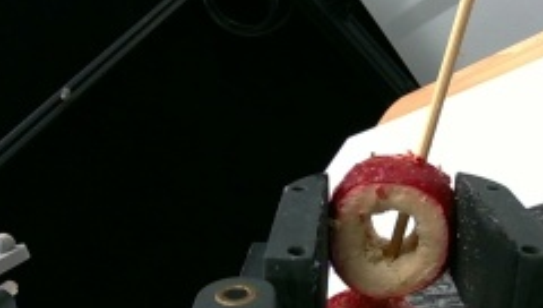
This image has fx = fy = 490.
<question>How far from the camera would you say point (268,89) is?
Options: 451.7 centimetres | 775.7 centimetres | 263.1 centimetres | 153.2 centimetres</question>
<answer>153.2 centimetres</answer>
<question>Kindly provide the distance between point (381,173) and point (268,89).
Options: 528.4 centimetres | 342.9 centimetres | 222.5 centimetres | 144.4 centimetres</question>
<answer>144.4 centimetres</answer>
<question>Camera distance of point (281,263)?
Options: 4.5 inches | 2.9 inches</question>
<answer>2.9 inches</answer>
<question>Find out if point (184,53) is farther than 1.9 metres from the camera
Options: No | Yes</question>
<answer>No</answer>
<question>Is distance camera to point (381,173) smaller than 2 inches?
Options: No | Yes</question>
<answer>No</answer>
